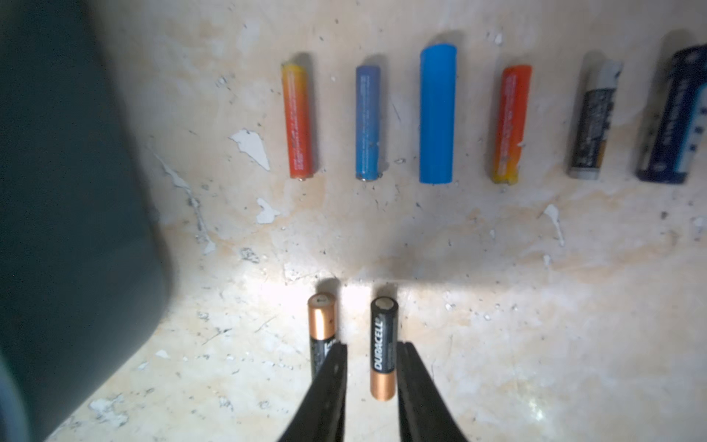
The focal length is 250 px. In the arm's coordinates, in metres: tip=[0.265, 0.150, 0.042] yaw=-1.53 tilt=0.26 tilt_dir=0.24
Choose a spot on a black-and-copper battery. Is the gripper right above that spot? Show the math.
Black-and-copper battery: at (384, 306)
Spot straight below the gripper: (365, 307)
Gap right in the image ~ 0.009 m
Gap up in the image ~ 0.006 m
Image right, in the arm's axes = (cos(yaw), sin(yaw)) = (cos(-1.53), sin(-1.53)) = (0.041, -0.999)
Image up, in the arm's axes = (-sin(yaw), cos(yaw)) = (0.999, 0.041)
Move = gap right * image right + gap up * image up = 0.009 * (0.041, -0.999) + 0.006 * (0.999, 0.041) = (0.006, -0.009) m
Target = tip + move = (0.265, 0.150) + (0.006, -0.009) = (0.271, 0.141) m
Length of the move = sqrt(0.006**2 + (-0.009)**2) = 0.011 m
Lined up (within 0.02 m)? 0.011 < 0.02, so yes
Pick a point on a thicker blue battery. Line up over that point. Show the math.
Thicker blue battery: at (438, 57)
Spot straight below the gripper: (365, 307)
Gap right in the image ~ 0.026 m
Gap up in the image ~ 0.104 m
Image right, in the arm's axes = (cos(yaw), sin(yaw)) = (cos(-1.53), sin(-1.53)) = (0.041, -0.999)
Image up, in the arm's axes = (-sin(yaw), cos(yaw)) = (0.999, 0.041)
Move = gap right * image right + gap up * image up = 0.026 * (0.041, -0.999) + 0.104 * (0.999, 0.041) = (0.105, -0.022) m
Target = tip + move = (0.265, 0.150) + (0.105, -0.022) = (0.370, 0.128) m
Length of the move = sqrt(0.105**2 + (-0.022)**2) = 0.107 m
Lined up already (within 0.02 m)? 0.107 >= 0.02, so no
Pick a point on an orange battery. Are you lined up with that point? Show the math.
Orange battery: at (516, 74)
Spot straight below the gripper: (365, 307)
Gap right in the image ~ 0.058 m
Gap up in the image ~ 0.100 m
Image right, in the arm's axes = (cos(yaw), sin(yaw)) = (cos(-1.53), sin(-1.53)) = (0.041, -0.999)
Image up, in the arm's axes = (-sin(yaw), cos(yaw)) = (0.999, 0.041)
Move = gap right * image right + gap up * image up = 0.058 * (0.041, -0.999) + 0.100 * (0.999, 0.041) = (0.102, -0.054) m
Target = tip + move = (0.265, 0.150) + (0.102, -0.054) = (0.367, 0.096) m
Length of the move = sqrt(0.102**2 + (-0.054)**2) = 0.115 m
Lined up (within 0.02 m)? 0.115 >= 0.02, so no
